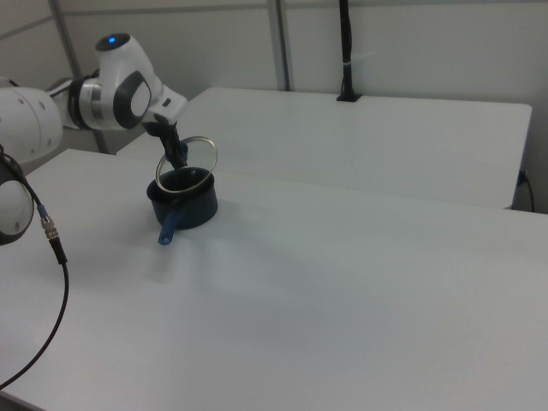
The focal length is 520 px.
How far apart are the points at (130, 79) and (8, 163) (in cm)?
36.4
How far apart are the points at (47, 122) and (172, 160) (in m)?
0.431
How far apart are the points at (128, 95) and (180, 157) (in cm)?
24.5
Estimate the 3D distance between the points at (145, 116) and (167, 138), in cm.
8.7
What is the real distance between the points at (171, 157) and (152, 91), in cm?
17.0
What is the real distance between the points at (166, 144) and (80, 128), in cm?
19.9
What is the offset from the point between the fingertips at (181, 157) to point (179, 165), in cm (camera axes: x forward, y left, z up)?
-3.9, -0.1, -2.2
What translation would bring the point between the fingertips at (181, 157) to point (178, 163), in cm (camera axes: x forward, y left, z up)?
-4.4, 0.0, -1.8
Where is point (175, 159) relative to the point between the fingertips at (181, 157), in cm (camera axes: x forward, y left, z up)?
-7.5, 0.1, -1.1
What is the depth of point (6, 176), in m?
0.642
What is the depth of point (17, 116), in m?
0.717
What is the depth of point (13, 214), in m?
0.638
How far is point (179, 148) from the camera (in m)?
1.198
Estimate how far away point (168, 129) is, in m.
1.142
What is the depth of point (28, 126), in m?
0.731
